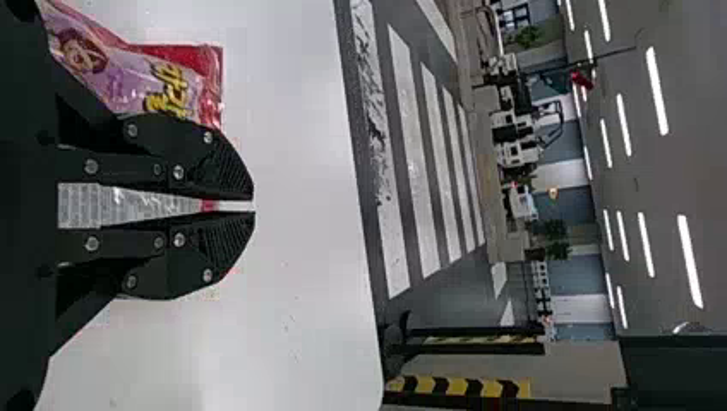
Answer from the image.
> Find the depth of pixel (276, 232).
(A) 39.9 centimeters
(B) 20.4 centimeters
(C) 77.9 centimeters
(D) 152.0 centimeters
A
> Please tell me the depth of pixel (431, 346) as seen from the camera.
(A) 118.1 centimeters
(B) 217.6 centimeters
B
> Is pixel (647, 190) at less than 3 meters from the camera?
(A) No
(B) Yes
A
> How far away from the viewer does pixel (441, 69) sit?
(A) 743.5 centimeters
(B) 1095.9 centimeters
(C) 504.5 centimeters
C
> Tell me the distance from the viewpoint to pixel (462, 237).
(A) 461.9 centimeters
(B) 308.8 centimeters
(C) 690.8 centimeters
A
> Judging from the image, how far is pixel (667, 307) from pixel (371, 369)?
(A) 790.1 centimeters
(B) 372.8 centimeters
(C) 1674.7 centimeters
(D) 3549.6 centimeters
A
